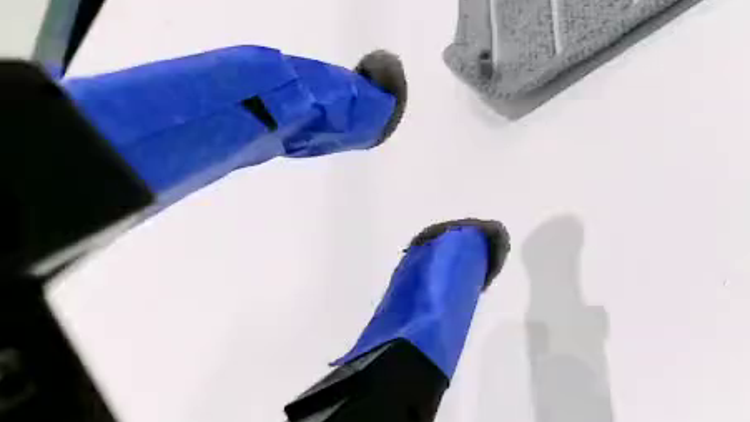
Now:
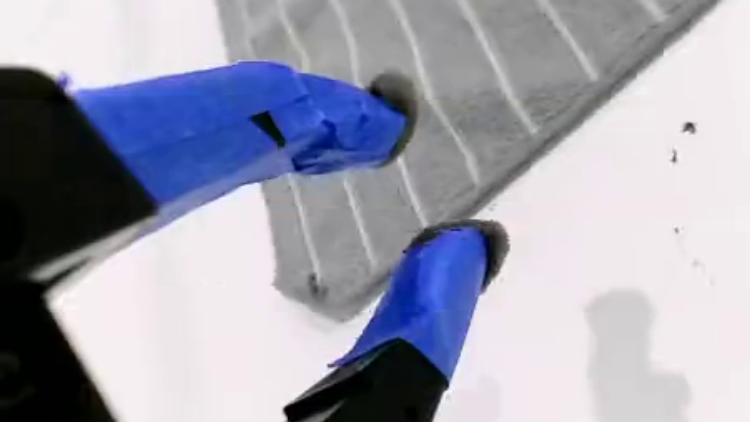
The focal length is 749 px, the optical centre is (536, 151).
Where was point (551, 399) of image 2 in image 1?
out of view
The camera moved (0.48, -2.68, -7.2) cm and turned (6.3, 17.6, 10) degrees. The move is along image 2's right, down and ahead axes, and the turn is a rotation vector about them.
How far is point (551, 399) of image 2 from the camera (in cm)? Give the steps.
In image 1: out of view, so can't triangulate
Depth by eye ~ 19.9 cm
